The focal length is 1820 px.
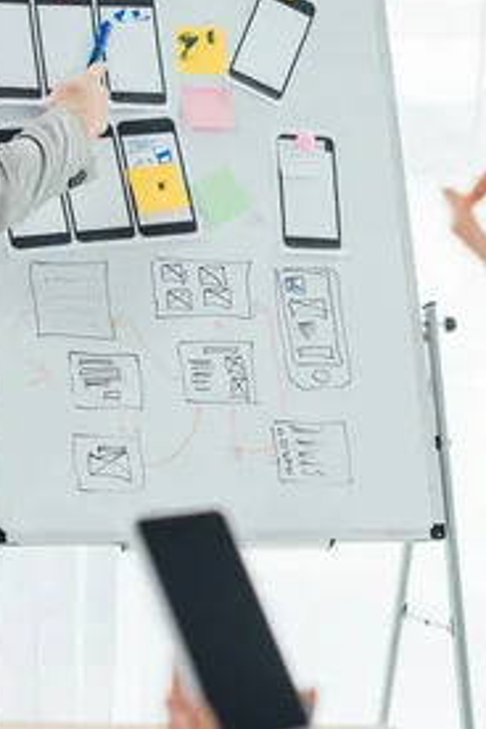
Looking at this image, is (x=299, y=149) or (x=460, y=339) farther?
(x=460, y=339)

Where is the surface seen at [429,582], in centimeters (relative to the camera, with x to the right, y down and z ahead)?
(33, 38, 321)

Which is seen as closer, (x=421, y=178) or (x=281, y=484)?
(x=281, y=484)

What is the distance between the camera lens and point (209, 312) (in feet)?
8.61

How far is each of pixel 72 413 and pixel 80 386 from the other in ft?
0.13

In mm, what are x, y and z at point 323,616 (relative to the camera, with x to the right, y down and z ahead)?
(143, 448, 3225)

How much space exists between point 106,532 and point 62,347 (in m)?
0.27

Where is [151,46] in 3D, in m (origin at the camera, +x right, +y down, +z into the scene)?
(-0.13, -0.47, 2.68)

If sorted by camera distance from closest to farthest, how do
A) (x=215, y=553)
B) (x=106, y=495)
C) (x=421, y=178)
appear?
1. (x=215, y=553)
2. (x=106, y=495)
3. (x=421, y=178)

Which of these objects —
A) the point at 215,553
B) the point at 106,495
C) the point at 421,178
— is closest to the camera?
the point at 215,553

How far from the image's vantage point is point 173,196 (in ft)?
8.68

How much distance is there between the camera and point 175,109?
267 centimetres

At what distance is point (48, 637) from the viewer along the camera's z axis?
121 inches

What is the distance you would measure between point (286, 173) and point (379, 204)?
149 mm

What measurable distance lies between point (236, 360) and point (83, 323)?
0.23 m

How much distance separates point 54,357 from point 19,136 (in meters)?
0.31

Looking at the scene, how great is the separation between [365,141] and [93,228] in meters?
0.44

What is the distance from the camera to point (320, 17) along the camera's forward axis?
275 cm

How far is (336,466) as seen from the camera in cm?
261

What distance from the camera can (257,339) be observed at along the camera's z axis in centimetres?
263

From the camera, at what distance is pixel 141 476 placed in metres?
2.55

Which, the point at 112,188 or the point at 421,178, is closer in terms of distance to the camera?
the point at 112,188

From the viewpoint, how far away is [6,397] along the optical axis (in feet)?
8.31
